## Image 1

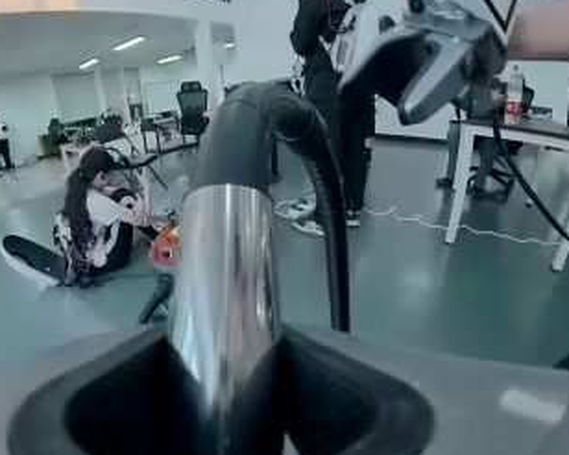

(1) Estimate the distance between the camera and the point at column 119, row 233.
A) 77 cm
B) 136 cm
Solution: B) 136 cm
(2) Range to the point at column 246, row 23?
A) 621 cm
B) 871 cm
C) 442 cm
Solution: C) 442 cm
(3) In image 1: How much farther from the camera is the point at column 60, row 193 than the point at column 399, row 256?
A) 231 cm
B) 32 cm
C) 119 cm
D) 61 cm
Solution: C) 119 cm
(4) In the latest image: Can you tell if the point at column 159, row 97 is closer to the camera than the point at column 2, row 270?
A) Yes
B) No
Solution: B) No
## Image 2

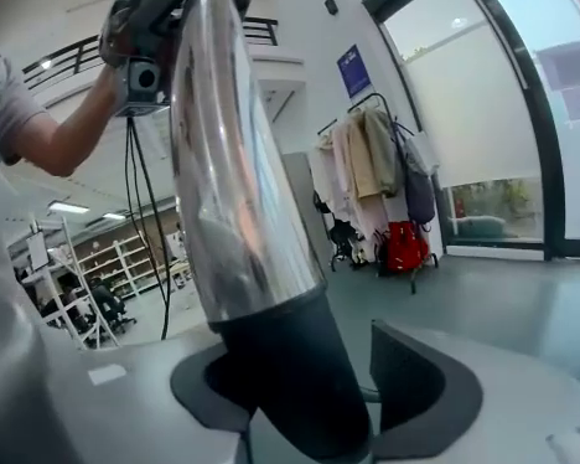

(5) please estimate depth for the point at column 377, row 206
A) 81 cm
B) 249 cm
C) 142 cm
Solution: C) 142 cm
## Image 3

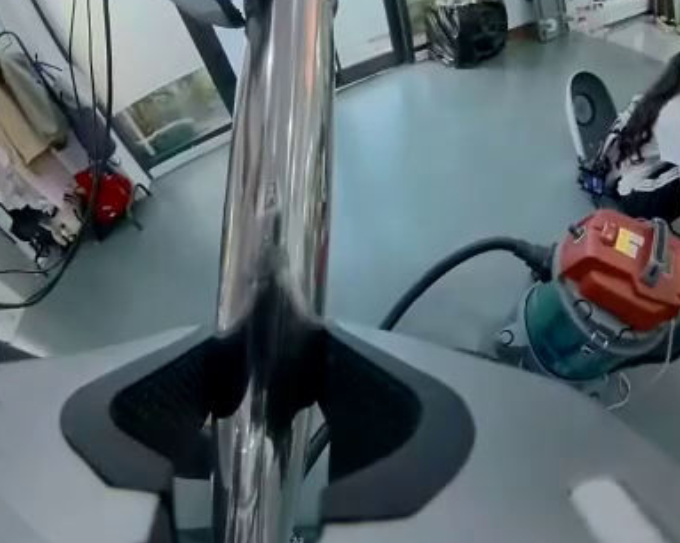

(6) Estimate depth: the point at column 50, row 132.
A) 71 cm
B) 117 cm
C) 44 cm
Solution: A) 71 cm
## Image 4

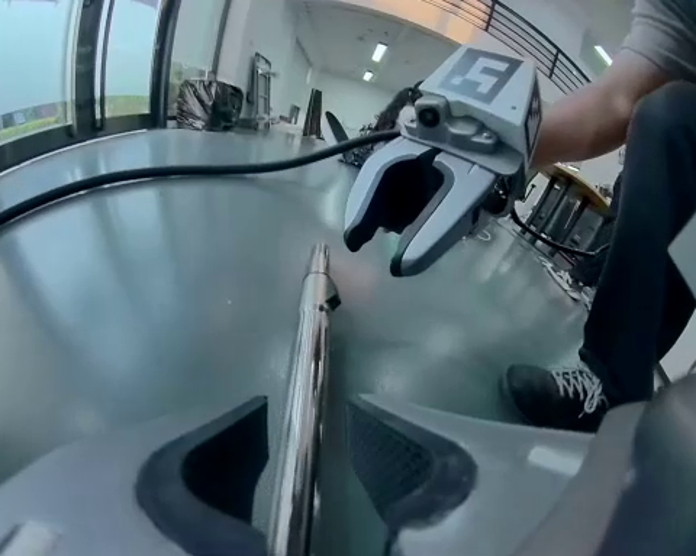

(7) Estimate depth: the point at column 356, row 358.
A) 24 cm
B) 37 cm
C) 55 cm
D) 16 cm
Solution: A) 24 cm
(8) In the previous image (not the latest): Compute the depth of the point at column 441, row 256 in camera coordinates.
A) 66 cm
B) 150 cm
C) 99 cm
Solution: C) 99 cm
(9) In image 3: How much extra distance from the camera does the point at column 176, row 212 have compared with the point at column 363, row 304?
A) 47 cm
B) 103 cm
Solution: A) 47 cm
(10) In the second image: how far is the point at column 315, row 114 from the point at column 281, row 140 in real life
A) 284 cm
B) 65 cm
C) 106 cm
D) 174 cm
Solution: C) 106 cm
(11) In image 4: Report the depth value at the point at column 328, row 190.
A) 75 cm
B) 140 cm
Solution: A) 75 cm
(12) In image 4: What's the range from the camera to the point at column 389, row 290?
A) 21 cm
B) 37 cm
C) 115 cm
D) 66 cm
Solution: B) 37 cm
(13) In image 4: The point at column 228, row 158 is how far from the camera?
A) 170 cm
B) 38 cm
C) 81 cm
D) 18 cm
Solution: C) 81 cm
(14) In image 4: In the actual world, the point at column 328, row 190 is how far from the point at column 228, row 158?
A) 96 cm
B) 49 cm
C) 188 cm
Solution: B) 49 cm
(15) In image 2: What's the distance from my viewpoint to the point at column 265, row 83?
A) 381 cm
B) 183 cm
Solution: B) 183 cm
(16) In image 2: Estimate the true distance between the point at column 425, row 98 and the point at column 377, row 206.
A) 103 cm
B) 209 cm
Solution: A) 103 cm
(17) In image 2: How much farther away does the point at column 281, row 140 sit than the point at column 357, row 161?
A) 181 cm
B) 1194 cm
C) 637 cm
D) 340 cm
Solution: A) 181 cm
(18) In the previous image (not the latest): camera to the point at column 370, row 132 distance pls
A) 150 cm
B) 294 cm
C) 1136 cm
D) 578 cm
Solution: A) 150 cm
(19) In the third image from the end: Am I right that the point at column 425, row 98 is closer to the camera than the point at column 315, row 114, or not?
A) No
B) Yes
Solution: B) Yes
